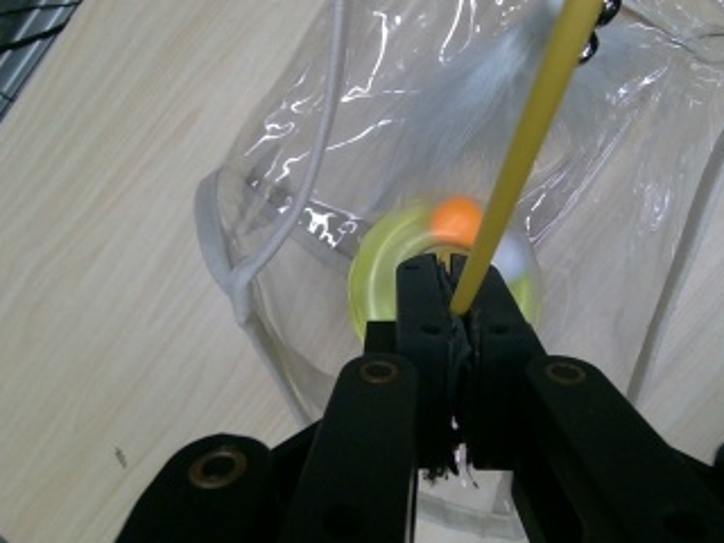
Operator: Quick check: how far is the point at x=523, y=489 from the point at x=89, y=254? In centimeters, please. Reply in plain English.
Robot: Best guess: 36.9 cm.
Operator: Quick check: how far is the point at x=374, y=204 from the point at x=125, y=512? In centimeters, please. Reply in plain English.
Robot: Best guess: 29.1 cm.
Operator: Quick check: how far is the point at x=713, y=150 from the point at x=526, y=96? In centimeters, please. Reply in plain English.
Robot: Best guess: 12.2 cm.
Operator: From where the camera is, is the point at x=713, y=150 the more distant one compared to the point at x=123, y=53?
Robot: no
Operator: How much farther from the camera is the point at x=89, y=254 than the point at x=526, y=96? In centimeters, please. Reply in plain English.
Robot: Around 5.9 cm, I think.
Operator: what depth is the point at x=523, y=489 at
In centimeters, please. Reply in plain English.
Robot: Maybe 7.6 cm.
